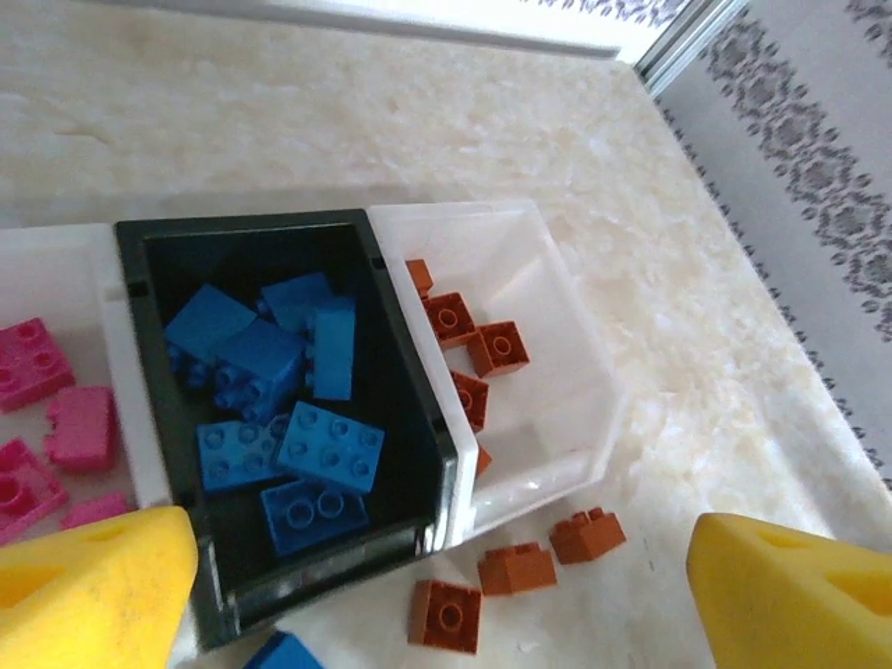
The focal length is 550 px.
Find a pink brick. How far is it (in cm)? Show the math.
Position in the image: (81, 442)
Endpoints: (80, 388), (80, 471)
Size in the image = 471 - 388 = 83 px
True size ≈ 3.7 cm
Depth = focal length * true size / size in the image = 550 * 3.7 / 83 = 24.5 cm
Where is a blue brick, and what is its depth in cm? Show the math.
Position in the image: (308, 512)
Endpoints: (268, 525), (355, 496)
Size in the image = sqrt((355 - 268)^2 + (525 - 496)^2) = 92 px
True size ≈ 4.5 cm
Depth = focal length * true size / size in the image = 550 * 4.5 / 92 = 26.9 cm
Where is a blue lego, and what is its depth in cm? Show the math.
Position in the image: (329, 446)
Endpoints: (287, 433), (376, 464)
Size in the image = sqrt((376 - 287)^2 + (464 - 433)^2) = 94 px
True size ≈ 4.6 cm
Depth = focal length * true size / size in the image = 550 * 4.6 / 94 = 26.9 cm
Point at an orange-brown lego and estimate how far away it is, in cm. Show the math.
Position in the image: (443, 616)
Endpoints: (410, 610), (479, 620)
Size in the image = sqrt((479 - 410)^2 + (620 - 610)^2) = 70 px
True size ≈ 3.6 cm
Depth = focal length * true size / size in the image = 550 * 3.6 / 70 = 28.3 cm
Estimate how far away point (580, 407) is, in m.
0.341
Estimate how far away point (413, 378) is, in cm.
26.5
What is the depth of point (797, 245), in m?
0.620
